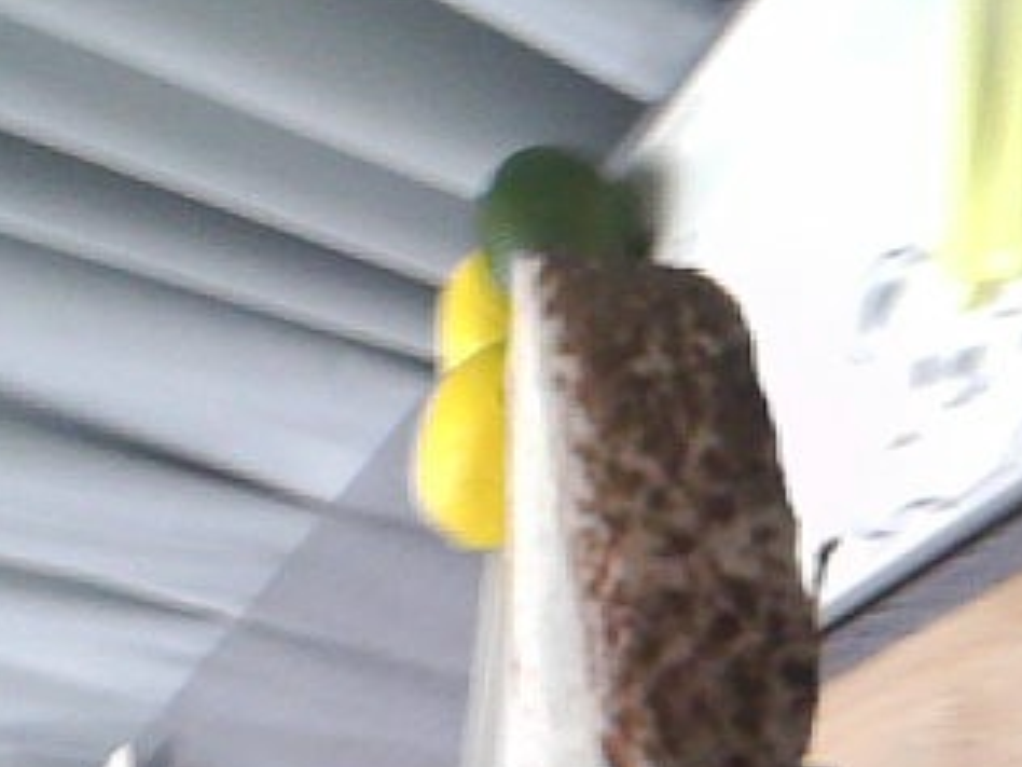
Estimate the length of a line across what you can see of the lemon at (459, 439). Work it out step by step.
Actual size ~ 7.2 cm
Edges: (459, 364), (459, 545)
Size in pixels = 545 - 364 = 181 px
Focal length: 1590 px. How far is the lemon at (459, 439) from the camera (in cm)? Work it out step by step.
Depth = focal length * actual size / size in pixels = 1590 * 7.2 / 181 = 63.2 cm
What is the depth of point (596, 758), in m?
0.10
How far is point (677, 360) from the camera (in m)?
0.12
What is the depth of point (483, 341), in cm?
64.5
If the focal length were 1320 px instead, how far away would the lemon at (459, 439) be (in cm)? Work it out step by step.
Depth = focal length * actual size / size in pixels = 1320 * 7.2 / 181 = 52.5 cm
